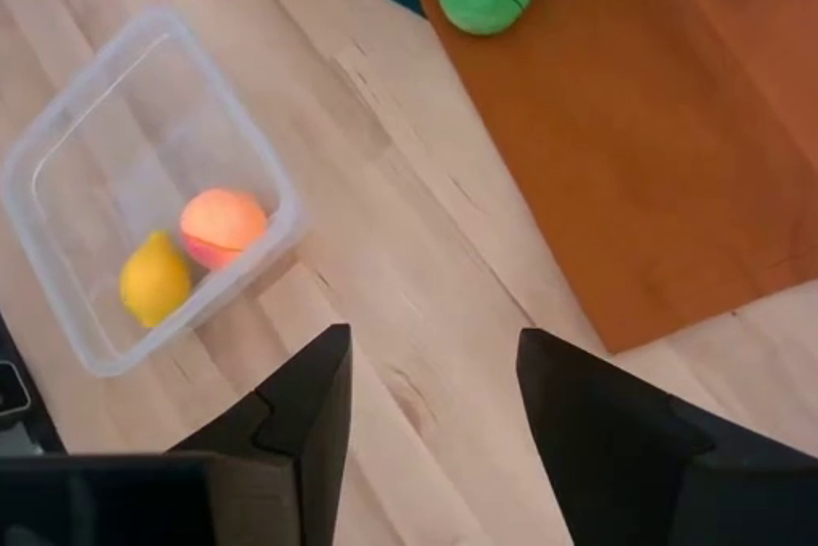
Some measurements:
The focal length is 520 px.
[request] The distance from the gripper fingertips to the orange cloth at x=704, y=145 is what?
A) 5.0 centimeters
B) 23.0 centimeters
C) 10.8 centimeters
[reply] B
